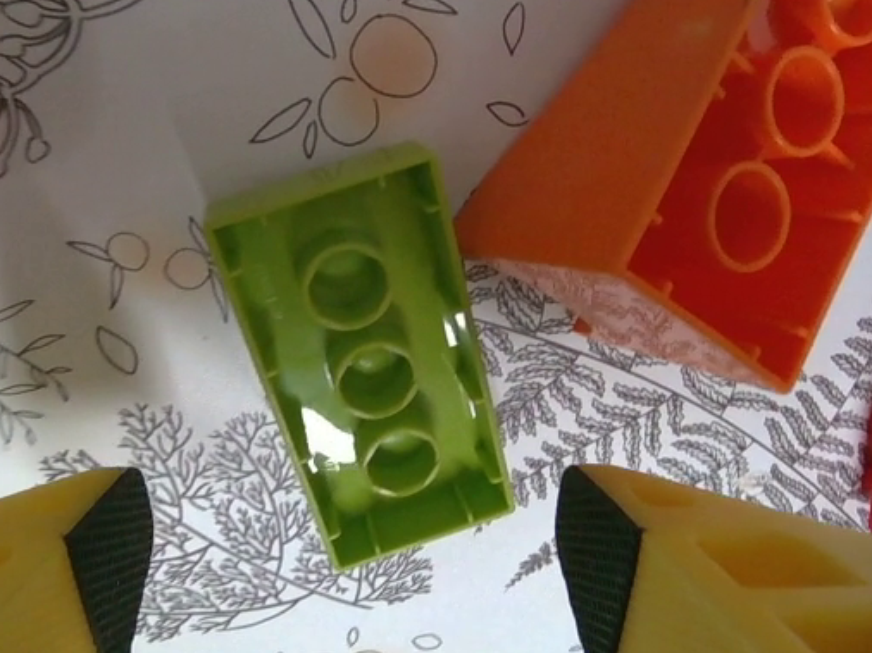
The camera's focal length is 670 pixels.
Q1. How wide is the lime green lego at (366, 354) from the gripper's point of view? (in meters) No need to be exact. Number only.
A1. 0.03

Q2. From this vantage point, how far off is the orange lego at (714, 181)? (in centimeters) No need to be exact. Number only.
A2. 8

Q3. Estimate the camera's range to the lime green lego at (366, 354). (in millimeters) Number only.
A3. 101

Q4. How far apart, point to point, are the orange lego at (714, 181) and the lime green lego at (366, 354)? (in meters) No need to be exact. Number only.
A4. 0.05

